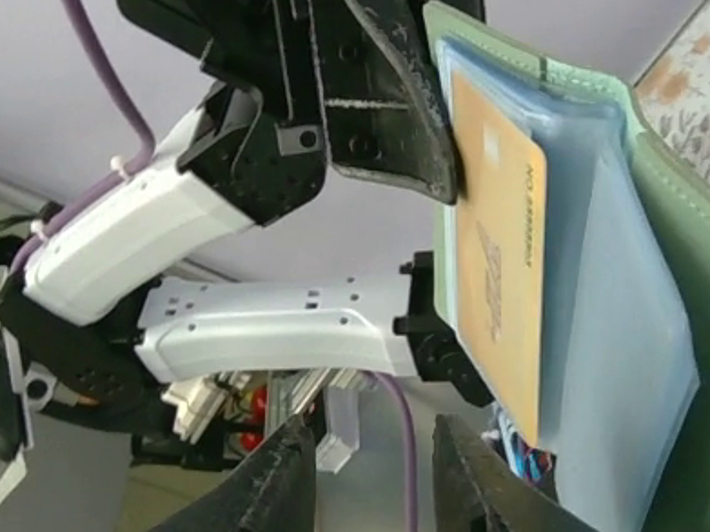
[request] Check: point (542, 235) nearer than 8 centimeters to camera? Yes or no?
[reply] no
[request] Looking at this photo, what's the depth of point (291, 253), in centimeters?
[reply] 86.2 centimeters
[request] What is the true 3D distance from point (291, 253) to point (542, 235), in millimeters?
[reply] 709 millimeters
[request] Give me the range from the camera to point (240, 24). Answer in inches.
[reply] 13.3 inches
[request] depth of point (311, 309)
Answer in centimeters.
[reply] 52.6 centimeters
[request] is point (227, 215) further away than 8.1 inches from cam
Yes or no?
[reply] yes
